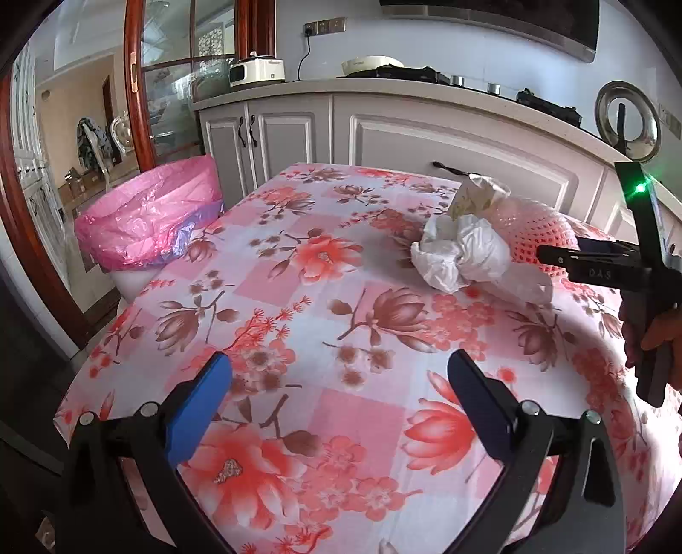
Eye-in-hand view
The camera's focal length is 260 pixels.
Need to know the nearer one: the spot at pixel [327, 491] or the spot at pixel [365, 54].
=> The closer one is the spot at pixel [327, 491].
Which of these two is further from the camera: the spot at pixel [424, 187], the spot at pixel [380, 341]?
=> It's the spot at pixel [424, 187].
How far is the spot at pixel [219, 337] from me, looking through this camera?
=> About 19.6 centimetres from the camera.
How far back is the spot at pixel [225, 180] relative to the spot at pixel [208, 459], as seen by the camera?
=> Around 97.5 centimetres, I think.
Can you measure the spot at pixel [365, 54] to the spot at pixel [208, 459]?
=> Somewhere around 143.9 centimetres.
If I drew a straight line from the spot at pixel [424, 187] to the spot at pixel [380, 341], how long would it be?
=> Roughly 34.3 centimetres.
